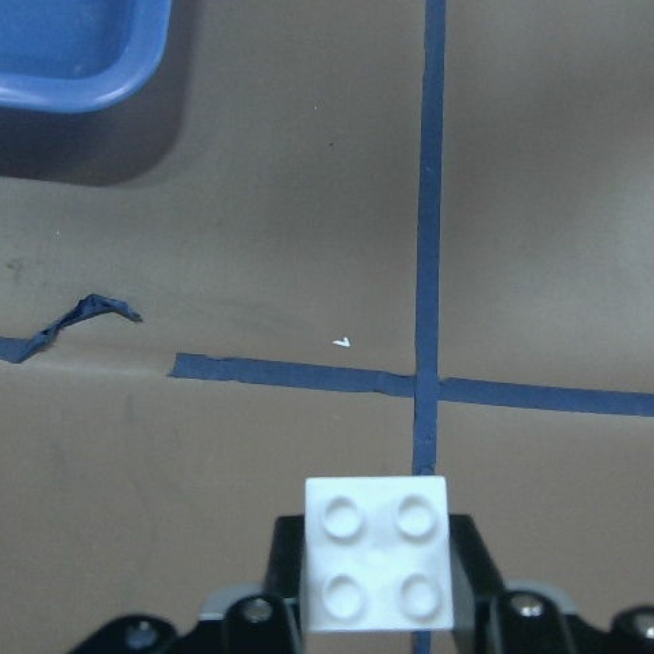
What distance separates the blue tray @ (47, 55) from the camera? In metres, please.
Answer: About 0.277 m from the camera.
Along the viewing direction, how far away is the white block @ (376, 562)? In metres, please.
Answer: Roughly 0.141 m.
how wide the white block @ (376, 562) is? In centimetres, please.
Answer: 3.2 cm wide.
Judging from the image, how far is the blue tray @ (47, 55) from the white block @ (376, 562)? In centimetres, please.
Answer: Roughly 25.6 cm in a straight line.
